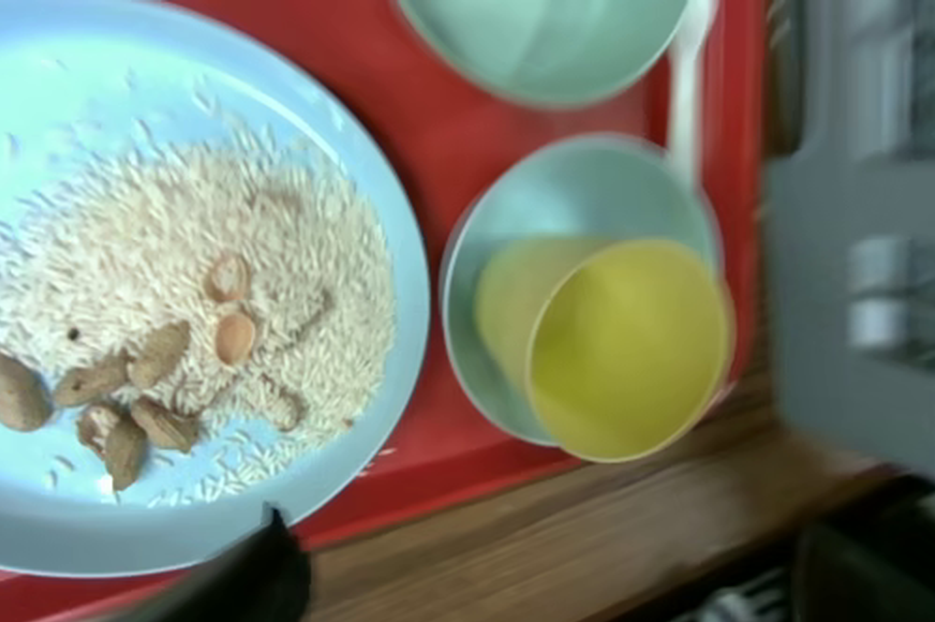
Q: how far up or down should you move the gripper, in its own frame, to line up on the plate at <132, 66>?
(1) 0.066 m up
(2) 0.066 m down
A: 1
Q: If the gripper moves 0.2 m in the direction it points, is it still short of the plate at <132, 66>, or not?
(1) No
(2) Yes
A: 1
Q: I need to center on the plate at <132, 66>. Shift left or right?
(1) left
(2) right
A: 1
